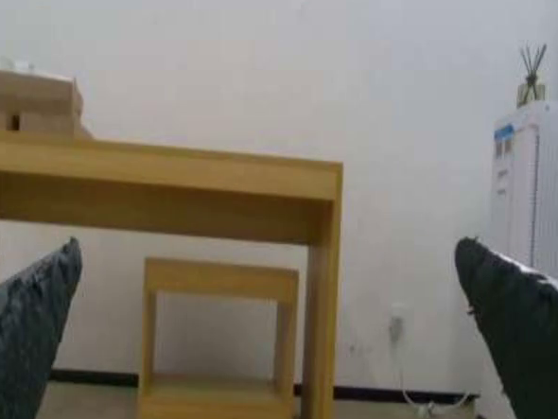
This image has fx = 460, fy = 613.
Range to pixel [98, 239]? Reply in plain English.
The camera is 2.09 m from pixel [98, 239].
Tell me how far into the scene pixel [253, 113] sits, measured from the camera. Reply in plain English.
Estimated at 2.23 m.
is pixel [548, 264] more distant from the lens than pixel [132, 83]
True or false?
False
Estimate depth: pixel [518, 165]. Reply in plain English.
About 1.89 m from the camera.
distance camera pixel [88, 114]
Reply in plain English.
It's about 2.09 m away.
